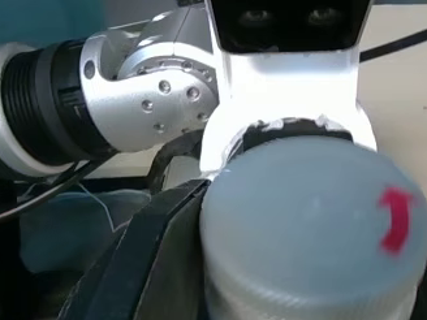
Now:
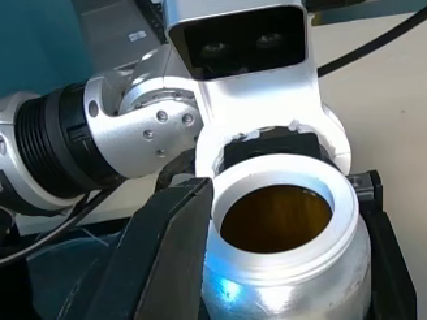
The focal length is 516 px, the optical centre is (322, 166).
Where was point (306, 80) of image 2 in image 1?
[345, 67]
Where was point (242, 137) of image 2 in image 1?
[262, 125]
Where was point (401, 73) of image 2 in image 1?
out of view
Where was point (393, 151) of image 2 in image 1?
[412, 149]
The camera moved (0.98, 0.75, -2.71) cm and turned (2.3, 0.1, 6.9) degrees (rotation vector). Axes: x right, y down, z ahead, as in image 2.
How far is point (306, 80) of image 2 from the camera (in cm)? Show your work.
Same point in image 1: (345, 67)
Lens distortion: small
Without the rotation = (345, 67) rotated by (-2.3, -0.1, -6.9) degrees = (333, 86)
Shift in x = 333 - 306 = 27 px
Pixels from centre = 333 - 322 = 11 px
Depth = (focal length × move right - pixels from centre × move ahead) / shift = (516 × 0.98 - 11 × (-2.71)) / 27 = (505.68 - (-29.81)) / 27 = 535.49 / 27 = 19.8 cm
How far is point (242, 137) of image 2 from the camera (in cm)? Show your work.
Same point in image 1: (262, 125)
Lens distortion: small
Without the rotation = (262, 125) rotated by (-2.3, -0.1, -6.9) degrees = (258, 153)
Shift in x = 258 - 242 = 16 px
Pixels from centre = 258 - 322 = -64 px
Depth = (focal length × move right - pixels from centre × move ahead) / shift = (516 × 0.98 - (-64) × (-2.71)) / 16 = (505.68 - 173.44) / 16 = 332.24 / 16 = 20.8 cm
